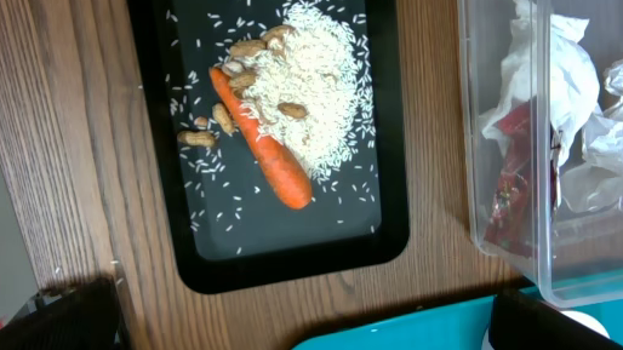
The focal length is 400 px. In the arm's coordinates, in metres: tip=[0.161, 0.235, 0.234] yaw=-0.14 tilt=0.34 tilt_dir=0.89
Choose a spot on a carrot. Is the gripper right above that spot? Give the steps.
Carrot: pixel (286, 177)
Spot straight below the gripper: (252, 159)
Offset right in the picture ≈ 0.026 m
Offset up in the picture ≈ -0.012 m
Picture right, in the arm's axes = (cos(yaw), sin(yaw)) = (cos(-0.14), sin(-0.14)) = (0.990, -0.140)
Picture up, in the arm's axes = (-sin(yaw), cos(yaw)) = (0.140, 0.990)
Move = offset right · picture right + offset up · picture up = 0.026 · (0.990, -0.140) + (-0.012) · (0.140, 0.990) = (0.024, -0.016) m
Target = tip + move = (0.161, 0.235) + (0.024, -0.016) = (0.185, 0.219) m
Length of the move = √(0.024² + (-0.016)²) = 0.029 m
Lined up (within 0.02 m)? 0.029 ≥ 0.02, so no
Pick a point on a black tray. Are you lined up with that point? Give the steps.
Black tray: pixel (284, 244)
Spot straight below the gripper: (252, 159)
Offset right in the picture ≈ 0.028 m
Offset up in the picture ≈ -0.076 m
Picture right, in the arm's axes = (cos(yaw), sin(yaw)) = (cos(-0.14), sin(-0.14)) = (0.990, -0.140)
Picture up, in the arm's axes = (-sin(yaw), cos(yaw)) = (0.140, 0.990)
Move = offset right · picture right + offset up · picture up = 0.028 · (0.990, -0.140) + (-0.076) · (0.140, 0.990) = (0.017, -0.079) m
Target = tip + move = (0.161, 0.235) + (0.017, -0.079) = (0.178, 0.156) m
Length of the move = √(0.017² + (-0.079)²) = 0.081 m
Lined up (within 0.02 m)? 0.081 ≥ 0.02, so no
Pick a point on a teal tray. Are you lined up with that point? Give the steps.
Teal tray: pixel (421, 345)
Spot straight below the gripper: (252, 159)
Offset right in the picture ≈ 0.166 m
Offset up in the picture ≈ -0.191 m
Picture right, in the arm's axes = (cos(yaw), sin(yaw)) = (cos(-0.14), sin(-0.14)) = (0.990, -0.140)
Picture up, in the arm's axes = (-sin(yaw), cos(yaw)) = (0.140, 0.990)
Move = offset right · picture right + offset up · picture up = 0.166 · (0.990, -0.140) + (-0.191) · (0.140, 0.990) = (0.138, -0.212) m
Target = tip + move = (0.161, 0.235) + (0.138, -0.212) = (0.299, 0.023) m
Length of the move = √(0.138² + (-0.212)²) = 0.253 m
Lined up (within 0.02 m)? 0.253 ≥ 0.02, so no
